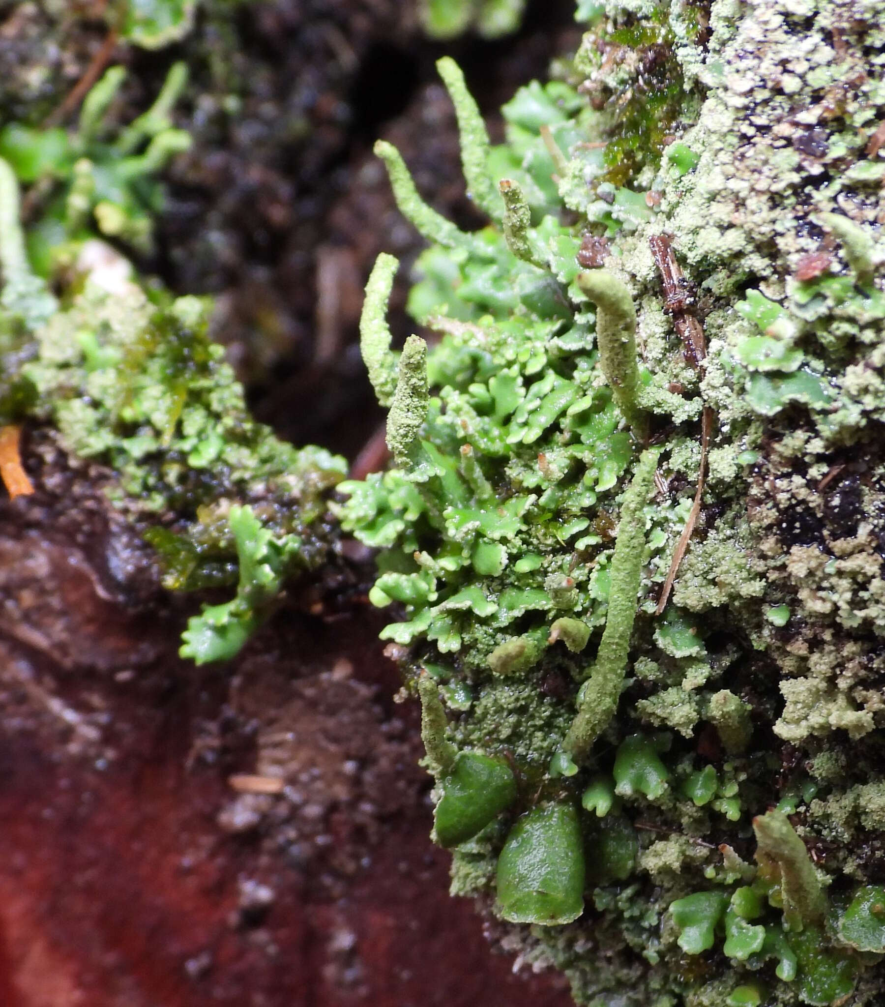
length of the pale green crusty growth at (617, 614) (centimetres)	1.3
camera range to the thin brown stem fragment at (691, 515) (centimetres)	5.3
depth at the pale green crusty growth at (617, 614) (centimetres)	5.2
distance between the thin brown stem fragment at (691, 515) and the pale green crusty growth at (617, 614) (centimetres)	0.5
